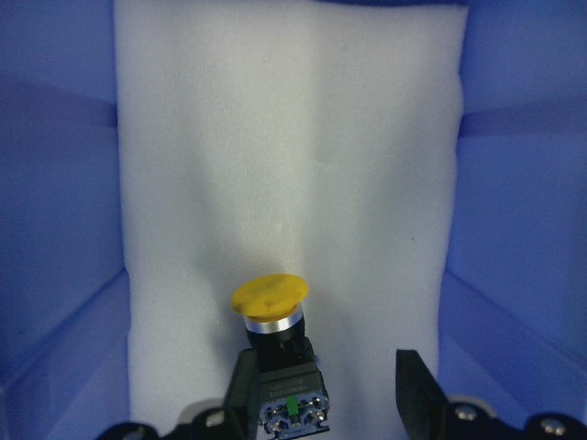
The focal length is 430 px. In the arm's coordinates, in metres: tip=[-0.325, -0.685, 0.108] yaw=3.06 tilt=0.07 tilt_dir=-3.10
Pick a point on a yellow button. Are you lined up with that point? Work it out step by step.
Yellow button: at (268, 298)
Where the gripper would land: (307, 309)
Error right in the image ~ -0.021 m
Error up in the image ~ 0.015 m
Image right, in the arm's axes = (cos(yaw), sin(yaw)) = (cos(3.06), sin(3.06)) = (-0.997, 0.082)
Image up, in the arm's axes = (-sin(yaw), cos(yaw)) = (-0.082, -0.997)
Move = error right * image right + error up * image up = -0.021 * (-0.997, 0.082) + 0.015 * (-0.082, -0.997) = (0.020, -0.017) m
Target = tip + move = (-0.325, -0.685) + (0.020, -0.017) = (-0.305, -0.702) m
Distance to move = sqrt(0.020**2 + (-0.017)**2) = 0.026 m
Lined up (within 0.02 m)? 0.026 >= 0.02, so no
